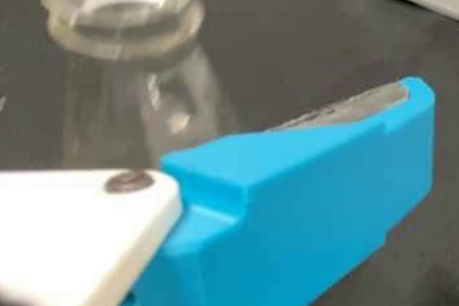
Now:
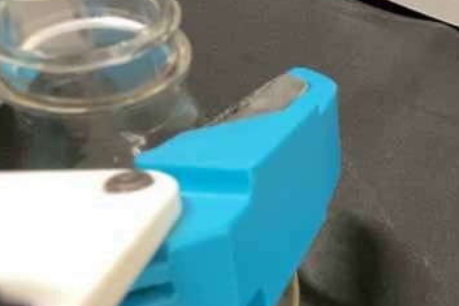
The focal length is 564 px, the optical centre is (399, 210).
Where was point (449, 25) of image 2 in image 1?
[447, 15]
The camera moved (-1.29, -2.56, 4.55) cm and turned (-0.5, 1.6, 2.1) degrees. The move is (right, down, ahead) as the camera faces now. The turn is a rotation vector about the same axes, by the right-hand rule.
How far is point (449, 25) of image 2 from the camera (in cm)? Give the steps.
Same point in image 1: (447, 15)
Lens distortion: small
Without the rotation = (447, 15) rotated by (0.5, -1.6, -2.1) degrees = (424, 8)
Disparity in x = 424 − 449 = -25 px
Pixels from centre = 424 − 399 = 25 px
Depth = (focal length × move right − pixels from centre × move ahead) / disparity = (564 × (-1.29) − 25 × 4.55) / (-25) = (-727.56 − 113.75) / (-25) = -841.31 / (-25) = 33.7 cm
